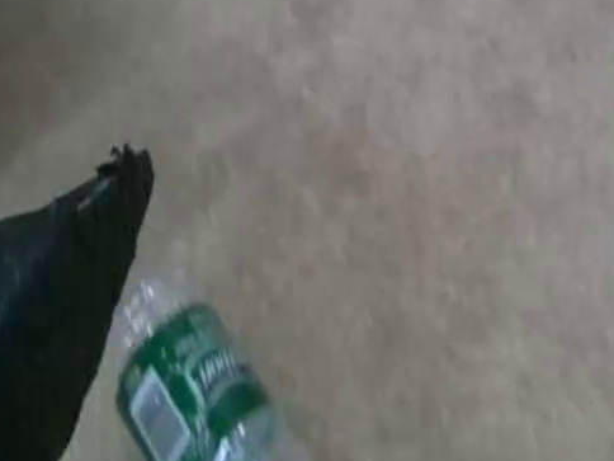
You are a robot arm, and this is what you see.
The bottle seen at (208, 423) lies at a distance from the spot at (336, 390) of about 9.4 centimeters.
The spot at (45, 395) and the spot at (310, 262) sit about 30.8 centimeters from each other.
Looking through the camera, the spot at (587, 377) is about 35.0 centimeters away.
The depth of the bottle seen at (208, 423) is 27.8 centimeters.
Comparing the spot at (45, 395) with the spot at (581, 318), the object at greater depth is the spot at (581, 318).
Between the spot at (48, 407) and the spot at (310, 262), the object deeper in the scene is the spot at (310, 262).
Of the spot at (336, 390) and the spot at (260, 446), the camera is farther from the spot at (336, 390).
